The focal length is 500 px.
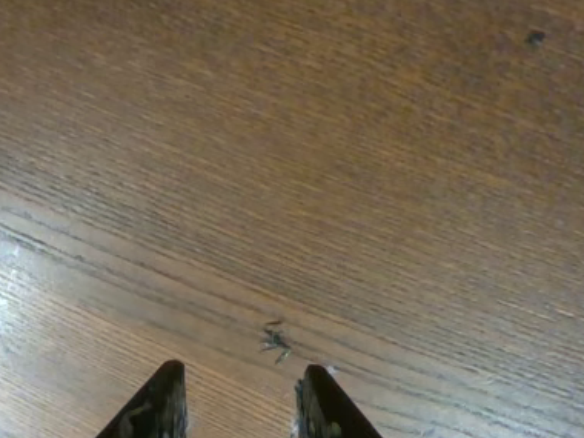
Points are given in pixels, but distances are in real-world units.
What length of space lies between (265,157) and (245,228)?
0.085 ft

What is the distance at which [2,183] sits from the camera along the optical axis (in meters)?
0.184

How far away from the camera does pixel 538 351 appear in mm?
170

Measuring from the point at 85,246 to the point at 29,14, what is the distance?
85mm

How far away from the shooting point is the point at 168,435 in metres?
0.068

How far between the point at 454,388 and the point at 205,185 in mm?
111

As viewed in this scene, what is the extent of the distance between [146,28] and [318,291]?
0.107m

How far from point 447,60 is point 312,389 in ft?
0.367

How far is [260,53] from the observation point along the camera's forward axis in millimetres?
160

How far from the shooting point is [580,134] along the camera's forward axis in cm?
15.2

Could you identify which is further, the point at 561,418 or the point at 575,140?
the point at 561,418

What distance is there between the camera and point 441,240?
0.543ft

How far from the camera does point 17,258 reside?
19.0 cm

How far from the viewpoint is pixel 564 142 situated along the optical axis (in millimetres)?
153

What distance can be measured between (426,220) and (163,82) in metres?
0.099

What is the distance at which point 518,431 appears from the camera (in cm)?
17.7

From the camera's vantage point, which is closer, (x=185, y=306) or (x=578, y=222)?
(x=578, y=222)

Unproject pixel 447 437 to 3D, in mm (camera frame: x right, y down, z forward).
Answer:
(55, 77, 181)

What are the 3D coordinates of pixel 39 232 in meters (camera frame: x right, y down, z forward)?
(-0.098, 0.005, 0.186)

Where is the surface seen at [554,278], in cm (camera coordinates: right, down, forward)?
(8.2, 1.9, 16.3)
